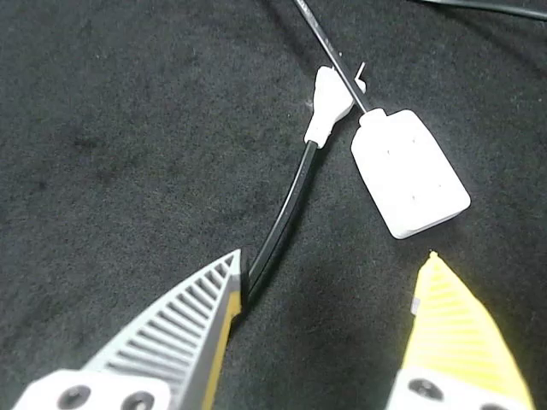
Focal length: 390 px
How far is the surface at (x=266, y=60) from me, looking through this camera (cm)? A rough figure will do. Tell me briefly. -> The surface at (x=266, y=60) is at a depth of 21 centimeters.
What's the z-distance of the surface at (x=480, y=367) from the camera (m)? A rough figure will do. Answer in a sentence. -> Measured from the camera, the surface at (x=480, y=367) is 0.09 meters away.
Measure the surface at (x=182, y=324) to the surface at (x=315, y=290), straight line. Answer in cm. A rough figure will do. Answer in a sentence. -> The vector from the surface at (x=182, y=324) to the surface at (x=315, y=290) has a length of 8 centimeters.
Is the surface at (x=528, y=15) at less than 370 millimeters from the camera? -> Yes
